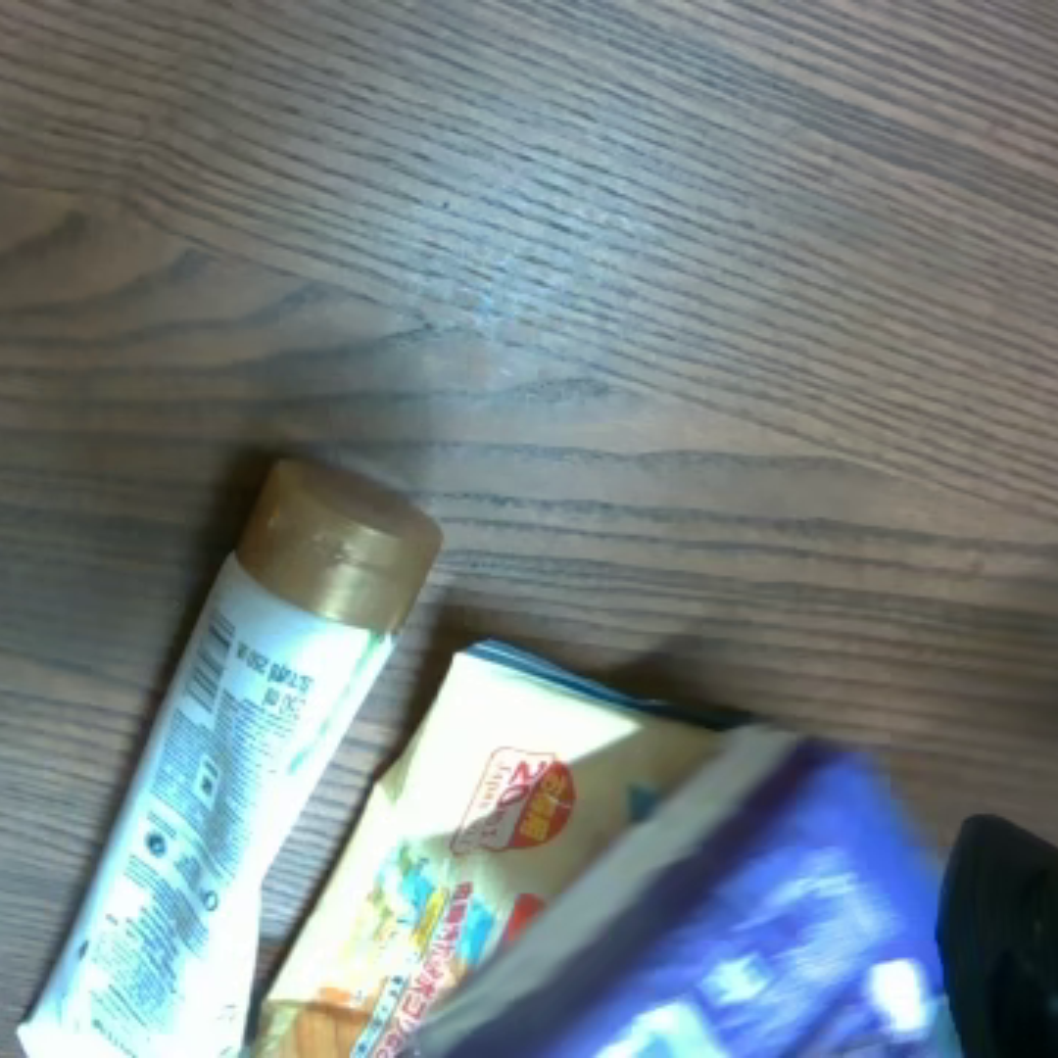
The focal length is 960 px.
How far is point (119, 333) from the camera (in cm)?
25.1
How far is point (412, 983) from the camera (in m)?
0.300
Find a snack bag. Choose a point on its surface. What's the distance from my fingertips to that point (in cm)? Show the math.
Where the fingertips would meet: at (413, 869), depth ~ 9.5 cm
Snack bag: at (542, 762), depth ~ 28.1 cm
Forward = object depth - fingertip depth = 28.1 - 9.5 = 18.6 cm
Right of the fingertips ~ 3.6 cm
Down from the fingertips ~ 3.4 cm
Distance = sqrt(forward**2 + right**2 + down**2) = sqrt(18.6**2 + 3.6**2 + 3.4**2) = 19.2 cm
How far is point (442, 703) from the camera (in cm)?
27.6
